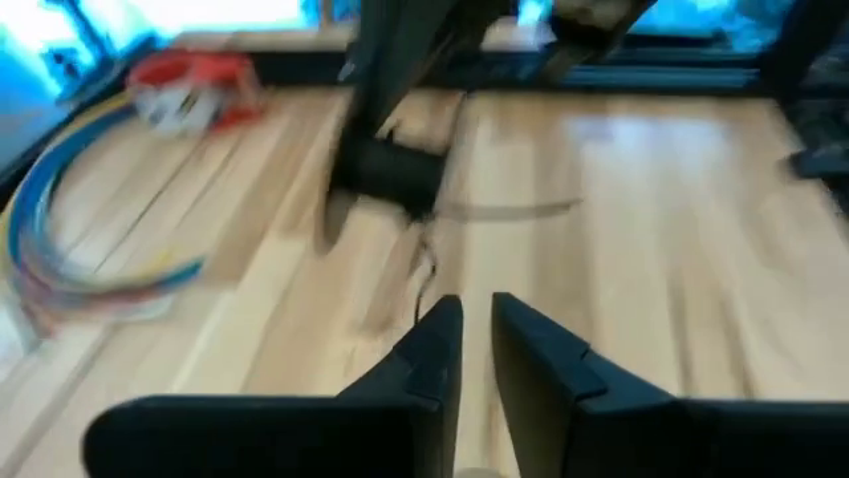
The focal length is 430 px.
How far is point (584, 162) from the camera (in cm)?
39.3
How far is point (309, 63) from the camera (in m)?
0.525
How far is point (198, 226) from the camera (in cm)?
37.9
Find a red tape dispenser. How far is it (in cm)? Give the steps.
Pixel: (193, 88)
Endpoints: (132, 94), (259, 88)
Size in pixels = sqrt((259 - 132)^2 + (94 - 88)^2) = 127 px
Physical size: about 12.8 cm
Distance from the camera = focal length * physical size / size in pixels = 430 * 12.8 / 127 = 43.3 cm
